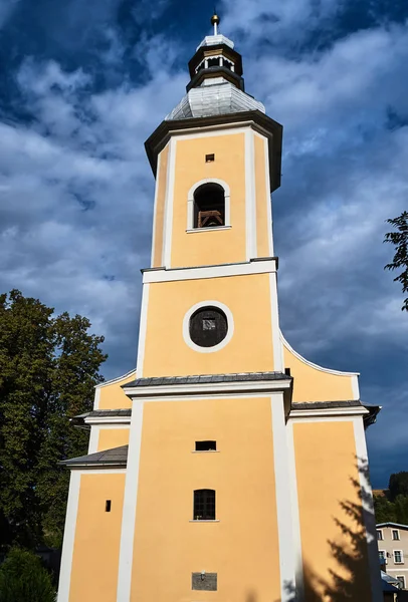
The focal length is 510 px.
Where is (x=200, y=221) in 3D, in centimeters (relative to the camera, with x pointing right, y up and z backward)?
(-9, 214, -1377)

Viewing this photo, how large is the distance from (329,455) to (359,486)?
0.95 metres

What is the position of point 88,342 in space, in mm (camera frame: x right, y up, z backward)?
(-4937, -1790, -22016)

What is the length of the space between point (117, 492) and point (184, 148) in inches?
350

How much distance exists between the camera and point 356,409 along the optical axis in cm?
1273

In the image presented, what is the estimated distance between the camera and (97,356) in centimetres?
2188

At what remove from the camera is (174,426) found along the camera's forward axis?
415 inches

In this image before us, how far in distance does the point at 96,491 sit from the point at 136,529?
187 centimetres

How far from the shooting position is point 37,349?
20.7 metres

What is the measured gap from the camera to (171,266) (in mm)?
12586

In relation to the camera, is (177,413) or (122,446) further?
(122,446)

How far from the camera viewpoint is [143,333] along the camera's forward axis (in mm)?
11805

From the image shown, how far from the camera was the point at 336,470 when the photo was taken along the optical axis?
39.9 feet

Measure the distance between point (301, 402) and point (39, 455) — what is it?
1111cm

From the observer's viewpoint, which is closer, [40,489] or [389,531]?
[40,489]

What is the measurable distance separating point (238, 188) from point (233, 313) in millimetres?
3471

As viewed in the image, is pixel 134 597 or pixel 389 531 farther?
pixel 389 531

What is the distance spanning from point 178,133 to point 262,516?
9973mm

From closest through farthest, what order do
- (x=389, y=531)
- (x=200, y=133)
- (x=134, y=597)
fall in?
(x=134, y=597) → (x=200, y=133) → (x=389, y=531)

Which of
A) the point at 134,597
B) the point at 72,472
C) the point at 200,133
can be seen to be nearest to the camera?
the point at 134,597

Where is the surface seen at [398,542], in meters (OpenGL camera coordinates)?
(14.67, -18.24, -38.72)

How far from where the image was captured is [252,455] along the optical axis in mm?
9969

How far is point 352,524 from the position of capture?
38.2 ft
